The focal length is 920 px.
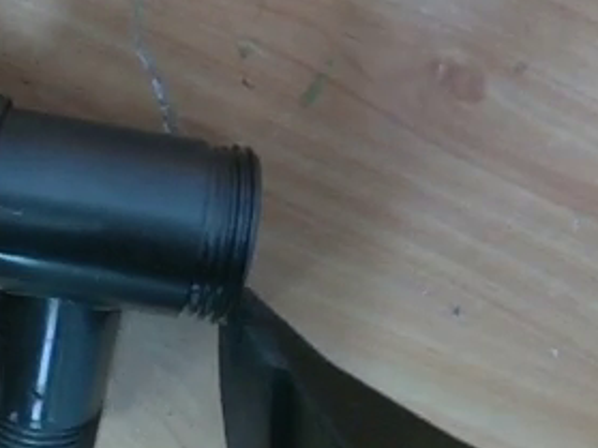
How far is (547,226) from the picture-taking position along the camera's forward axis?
5.98 inches

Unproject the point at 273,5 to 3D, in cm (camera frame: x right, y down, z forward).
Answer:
(-0.4, -3.1, 13.1)

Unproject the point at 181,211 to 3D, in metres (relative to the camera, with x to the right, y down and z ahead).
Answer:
(-0.016, -0.002, 0.119)

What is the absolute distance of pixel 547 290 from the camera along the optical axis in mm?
157

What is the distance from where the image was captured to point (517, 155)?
14.6 centimetres

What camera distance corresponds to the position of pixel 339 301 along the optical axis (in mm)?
155

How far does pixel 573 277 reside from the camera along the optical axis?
0.514 ft

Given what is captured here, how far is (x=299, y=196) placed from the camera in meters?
0.145

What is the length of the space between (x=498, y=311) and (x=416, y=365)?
1.6cm

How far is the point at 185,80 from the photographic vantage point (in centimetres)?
13.4

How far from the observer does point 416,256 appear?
152 millimetres

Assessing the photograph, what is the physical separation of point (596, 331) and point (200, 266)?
0.074 m

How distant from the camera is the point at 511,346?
16.2 centimetres

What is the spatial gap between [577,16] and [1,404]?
0.330 ft

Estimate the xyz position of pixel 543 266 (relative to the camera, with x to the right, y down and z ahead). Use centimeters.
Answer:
(3.7, 0.6, 15.5)
